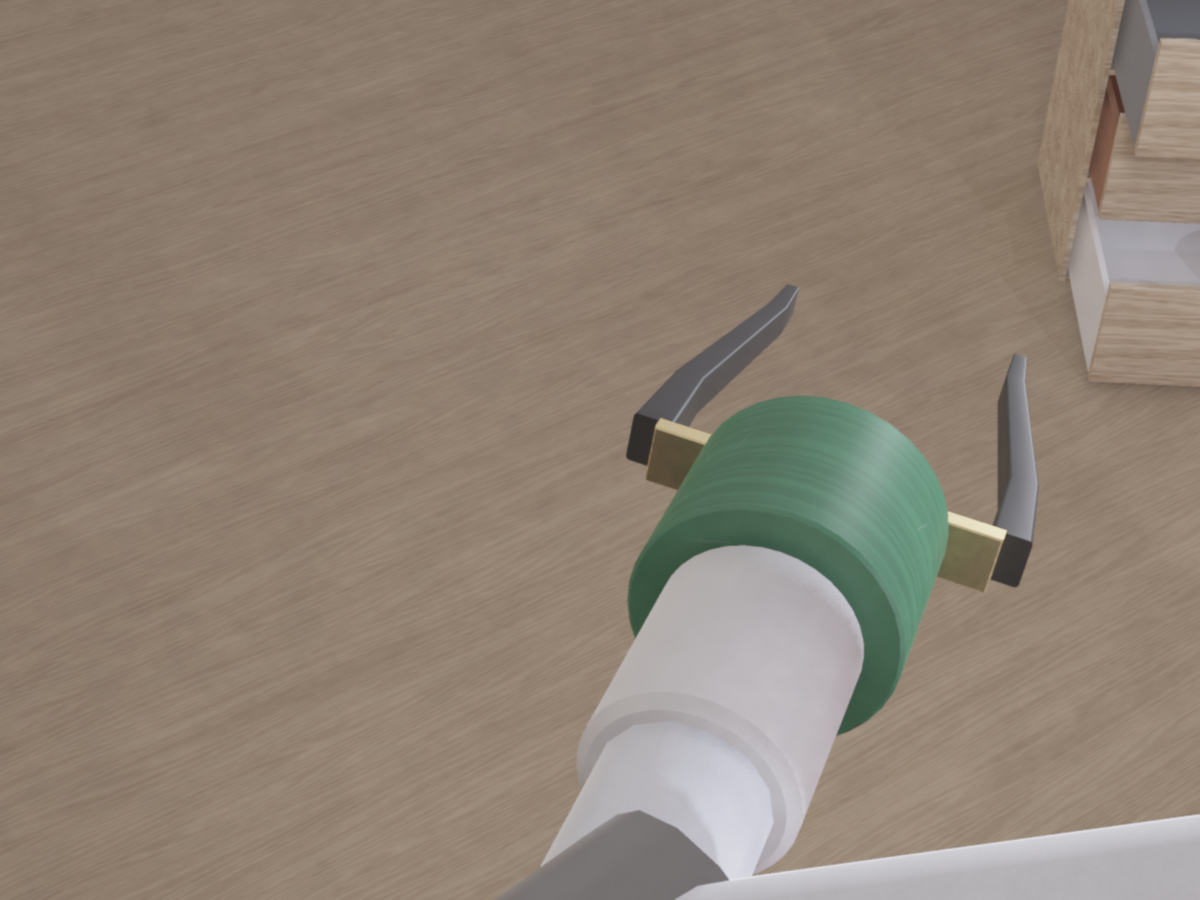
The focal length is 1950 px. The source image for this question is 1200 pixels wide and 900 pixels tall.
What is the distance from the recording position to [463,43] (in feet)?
10.114

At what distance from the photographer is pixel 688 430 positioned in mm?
578

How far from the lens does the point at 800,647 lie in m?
0.479

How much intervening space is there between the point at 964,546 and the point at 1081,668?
164.0 cm

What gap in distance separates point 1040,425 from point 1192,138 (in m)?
0.395

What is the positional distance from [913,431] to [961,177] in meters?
0.568

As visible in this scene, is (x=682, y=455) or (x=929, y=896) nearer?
(x=929, y=896)

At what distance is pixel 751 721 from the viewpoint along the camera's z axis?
0.451m

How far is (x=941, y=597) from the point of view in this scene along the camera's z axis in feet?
7.246

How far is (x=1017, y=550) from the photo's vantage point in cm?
56.3

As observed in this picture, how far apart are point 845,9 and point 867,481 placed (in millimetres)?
2767

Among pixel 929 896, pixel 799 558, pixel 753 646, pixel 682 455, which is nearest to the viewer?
pixel 929 896

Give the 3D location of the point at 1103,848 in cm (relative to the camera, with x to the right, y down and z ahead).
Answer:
(9.4, 7.4, 36.5)

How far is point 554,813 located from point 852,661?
4.982ft

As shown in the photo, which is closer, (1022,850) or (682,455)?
(1022,850)

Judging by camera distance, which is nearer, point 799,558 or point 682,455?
point 799,558

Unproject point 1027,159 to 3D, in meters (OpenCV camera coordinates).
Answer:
(0.626, -0.425, 2.860)

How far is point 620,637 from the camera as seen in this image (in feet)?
7.081

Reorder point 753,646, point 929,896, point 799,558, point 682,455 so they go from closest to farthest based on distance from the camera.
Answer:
point 929,896 → point 753,646 → point 799,558 → point 682,455

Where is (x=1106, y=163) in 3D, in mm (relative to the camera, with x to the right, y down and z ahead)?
(633, -358, 2443)

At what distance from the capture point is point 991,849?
37.7 cm

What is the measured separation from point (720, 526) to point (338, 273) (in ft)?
7.152

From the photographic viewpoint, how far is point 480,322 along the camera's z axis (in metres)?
2.565
